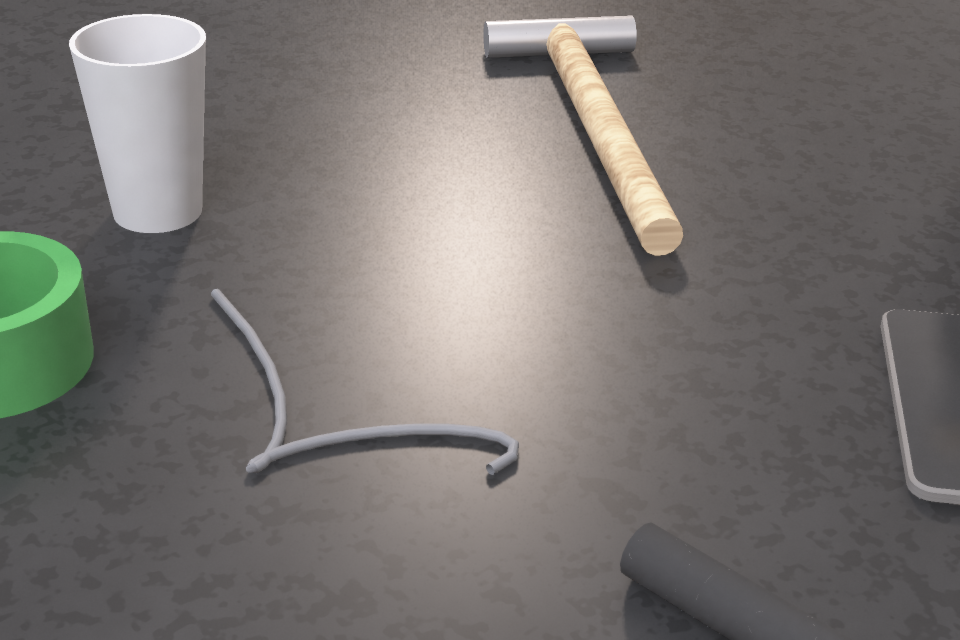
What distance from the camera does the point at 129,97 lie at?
2.570 ft

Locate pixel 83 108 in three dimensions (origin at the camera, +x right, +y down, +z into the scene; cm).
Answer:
(-26.9, -14.4, 97.8)

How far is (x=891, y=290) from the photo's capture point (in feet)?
2.642

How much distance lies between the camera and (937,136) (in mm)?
970

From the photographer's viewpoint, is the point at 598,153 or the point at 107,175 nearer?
the point at 107,175

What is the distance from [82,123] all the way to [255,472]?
0.395 metres

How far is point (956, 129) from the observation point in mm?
980

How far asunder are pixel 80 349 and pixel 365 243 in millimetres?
189

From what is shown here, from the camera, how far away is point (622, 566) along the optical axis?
597 mm

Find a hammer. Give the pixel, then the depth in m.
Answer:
(596, 109), 0.938 m

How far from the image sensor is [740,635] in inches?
22.17

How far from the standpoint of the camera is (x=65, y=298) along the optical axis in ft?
2.271

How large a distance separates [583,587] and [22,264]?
0.340 metres

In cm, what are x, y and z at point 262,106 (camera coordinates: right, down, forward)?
(-14.9, -14.6, 98.7)

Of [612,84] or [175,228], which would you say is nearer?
[175,228]

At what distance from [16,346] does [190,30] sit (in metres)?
0.237

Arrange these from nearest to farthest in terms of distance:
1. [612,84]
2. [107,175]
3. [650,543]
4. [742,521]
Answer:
[650,543]
[742,521]
[107,175]
[612,84]

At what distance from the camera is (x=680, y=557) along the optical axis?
583 millimetres
